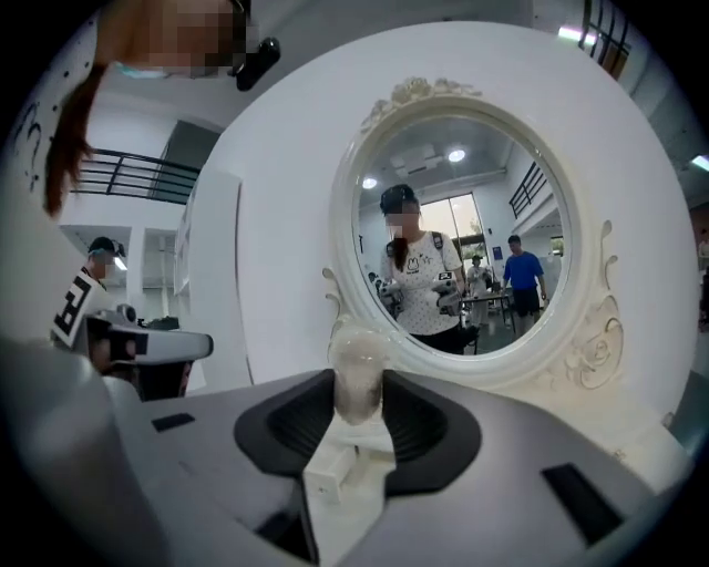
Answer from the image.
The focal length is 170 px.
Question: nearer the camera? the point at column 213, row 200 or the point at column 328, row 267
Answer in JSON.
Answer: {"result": "point at column 328, row 267"}

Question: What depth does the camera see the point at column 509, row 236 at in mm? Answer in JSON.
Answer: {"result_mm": 240}

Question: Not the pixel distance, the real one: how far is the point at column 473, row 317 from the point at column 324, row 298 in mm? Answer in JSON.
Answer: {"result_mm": 368}

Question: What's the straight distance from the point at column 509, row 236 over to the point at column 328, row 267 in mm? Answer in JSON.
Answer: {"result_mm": 377}

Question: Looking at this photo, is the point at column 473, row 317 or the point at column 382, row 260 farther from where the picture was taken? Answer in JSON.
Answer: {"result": "point at column 382, row 260"}

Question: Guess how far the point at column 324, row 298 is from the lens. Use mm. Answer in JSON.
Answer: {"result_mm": 469}

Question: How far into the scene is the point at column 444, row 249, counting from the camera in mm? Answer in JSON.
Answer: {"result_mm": 302}

